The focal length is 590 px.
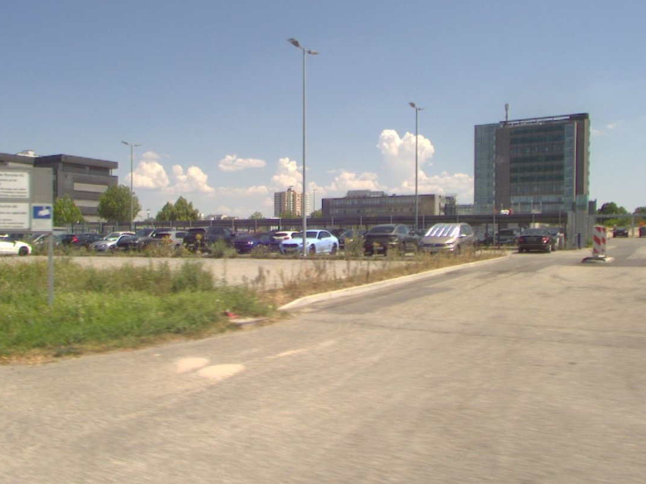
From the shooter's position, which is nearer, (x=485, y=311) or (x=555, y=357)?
(x=555, y=357)

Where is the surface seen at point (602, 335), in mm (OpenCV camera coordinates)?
(3825, 1238, 8365)

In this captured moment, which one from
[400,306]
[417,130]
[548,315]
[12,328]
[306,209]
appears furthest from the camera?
[417,130]

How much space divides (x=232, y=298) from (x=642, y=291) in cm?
938

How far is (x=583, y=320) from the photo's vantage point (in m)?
9.40

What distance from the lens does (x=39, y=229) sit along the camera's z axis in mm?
8948

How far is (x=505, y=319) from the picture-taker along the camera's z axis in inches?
379

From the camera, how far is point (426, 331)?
28.5ft

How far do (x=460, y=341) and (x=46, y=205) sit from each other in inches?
258

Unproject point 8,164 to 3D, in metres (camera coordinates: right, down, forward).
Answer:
(-4.84, -1.15, 8.68)

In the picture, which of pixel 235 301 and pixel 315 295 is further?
pixel 315 295

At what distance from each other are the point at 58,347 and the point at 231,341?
2.26 metres

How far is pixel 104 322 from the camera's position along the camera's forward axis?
8.25 m

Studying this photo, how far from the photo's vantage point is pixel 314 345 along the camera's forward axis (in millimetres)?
7685

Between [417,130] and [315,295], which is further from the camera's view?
[417,130]

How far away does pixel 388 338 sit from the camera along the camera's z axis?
8063 mm

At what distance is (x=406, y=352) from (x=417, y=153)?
125 ft

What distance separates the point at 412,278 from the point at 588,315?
724 centimetres

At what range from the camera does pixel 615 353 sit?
7265 millimetres

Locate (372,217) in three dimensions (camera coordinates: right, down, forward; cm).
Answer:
(379, -185, 4601)

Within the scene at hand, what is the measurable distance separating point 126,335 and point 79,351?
2.44ft

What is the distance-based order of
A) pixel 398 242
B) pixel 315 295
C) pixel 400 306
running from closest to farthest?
pixel 400 306
pixel 315 295
pixel 398 242

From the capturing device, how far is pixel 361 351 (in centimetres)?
727
